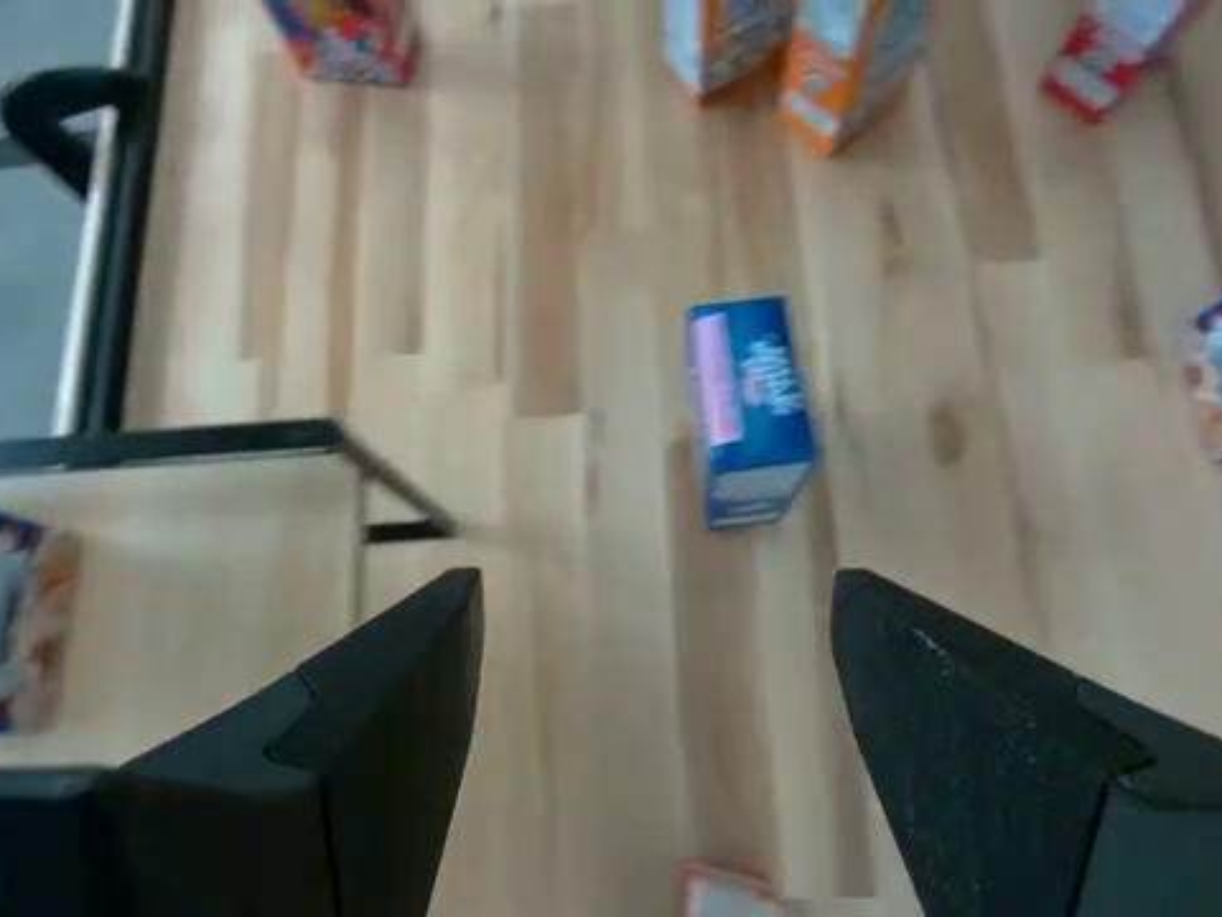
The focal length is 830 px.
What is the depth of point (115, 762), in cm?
28.8
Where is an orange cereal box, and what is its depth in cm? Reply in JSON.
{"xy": [846, 52], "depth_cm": 41.5}
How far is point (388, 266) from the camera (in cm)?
50.3
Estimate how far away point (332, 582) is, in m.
0.299
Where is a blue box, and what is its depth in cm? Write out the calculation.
Pixel: (749, 403)
Edges: (694, 419), (805, 403)
Size in the image = √((805 − 694)² + (419 − 403)²) = 112 px
Physical size ≈ 4.4 cm
Distance from the camera = focal length × physical size ÷ size in the image = 830 × 4.4 ÷ 112 = 32.6 cm
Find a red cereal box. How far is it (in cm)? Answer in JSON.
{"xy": [1106, 59], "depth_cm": 44.7}
